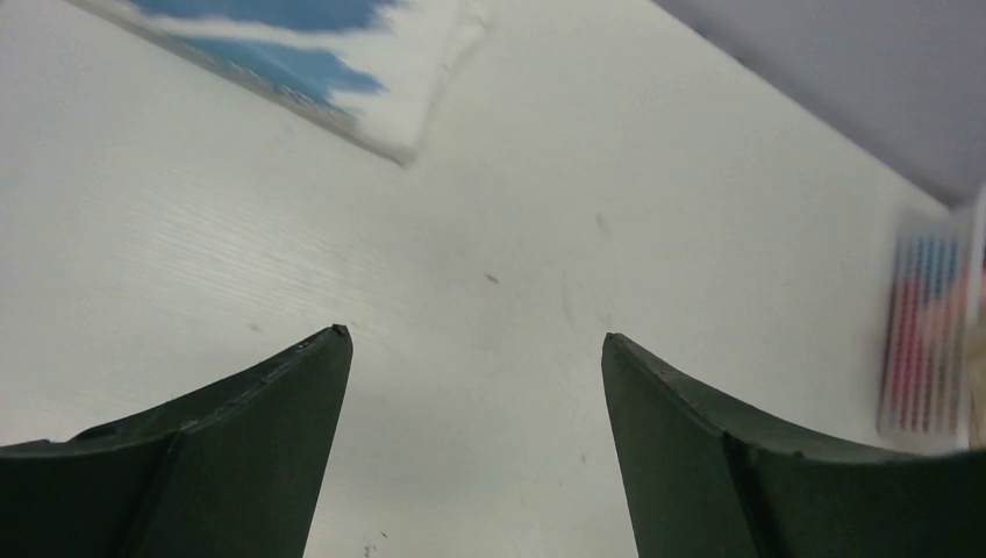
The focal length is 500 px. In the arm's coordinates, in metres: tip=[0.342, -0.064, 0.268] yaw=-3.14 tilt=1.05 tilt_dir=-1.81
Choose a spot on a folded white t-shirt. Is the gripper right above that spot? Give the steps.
Folded white t-shirt: at (326, 64)
Spot straight below the gripper: (354, 343)
Offset right in the picture ≈ -0.032 m
Offset up in the picture ≈ 0.216 m
Picture right, in the arm's axes = (cos(yaw), sin(yaw)) = (cos(-3.14), sin(-3.14)) = (-1.000, -0.002)
Picture up, in the arm's axes = (-sin(yaw), cos(yaw)) = (0.002, -1.000)
Move = offset right * picture right + offset up * picture up = -0.032 * (-1.000, -0.002) + 0.216 * (0.002, -1.000) = (0.032, -0.216) m
Target = tip + move = (0.342, -0.064) + (0.032, -0.216) = (0.374, -0.280) m
Distance to move = sqrt(0.032^2 + (-0.216)^2) = 0.218 m
Lined up (within 0.02 m)? 0.218 >= 0.02, so no
